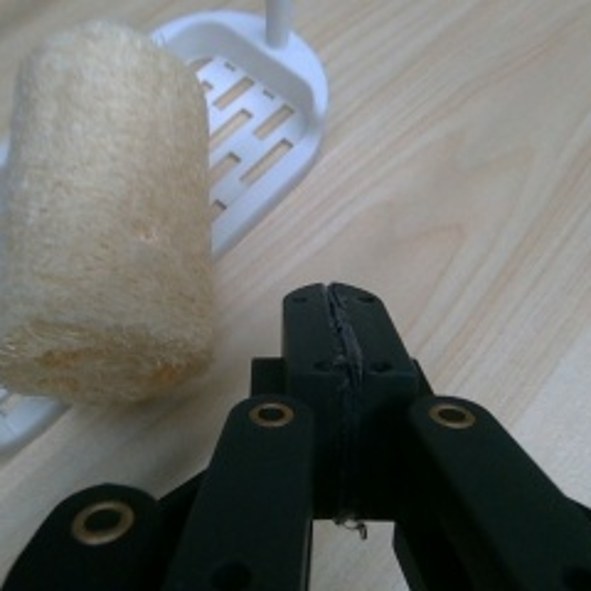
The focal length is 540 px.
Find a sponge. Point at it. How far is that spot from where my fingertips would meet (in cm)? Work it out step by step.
Where the fingertips would meet: pixel (326, 331), depth ≈ 11.4 cm
Sponge: pixel (97, 338), depth ≈ 10.7 cm
Ahead = object depth - fingertip depth = 10.7 - 11.4 = -0.7 cm
Right of the fingertips ≈ -4.6 cm
Down from the fingertips ≈ 0.1 cm
Distance = sqrt(ahead^2 + right^2 + down^2) = sqrt((-0.7)^2 + (-4.6)^2 + 0.1^2) = 4.7 cm
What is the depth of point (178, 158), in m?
0.12
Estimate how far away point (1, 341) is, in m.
0.10
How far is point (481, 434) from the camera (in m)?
0.07
